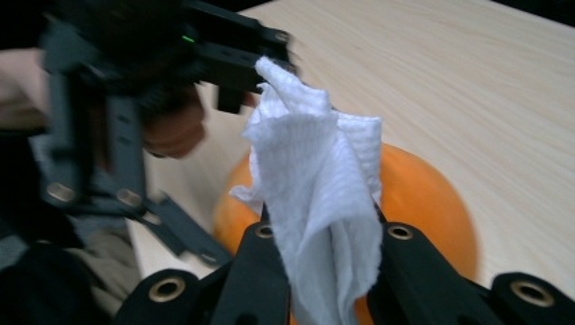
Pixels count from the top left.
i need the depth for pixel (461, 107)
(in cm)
31.8

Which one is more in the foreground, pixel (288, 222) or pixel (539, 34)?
pixel (288, 222)

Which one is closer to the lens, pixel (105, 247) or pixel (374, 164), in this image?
pixel (374, 164)

